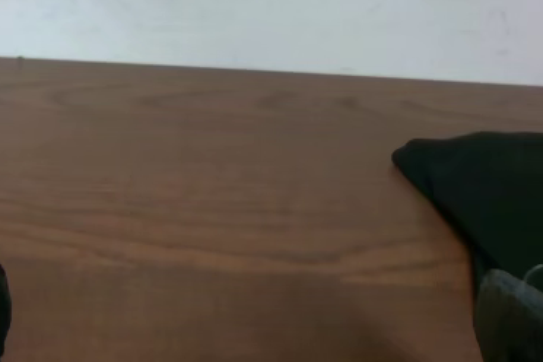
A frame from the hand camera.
[INFO] the black garment at (533, 206) depth along approach from the jaw tips (metres): 0.233
[INFO] the black garment at (533, 206) left or right of hand: right
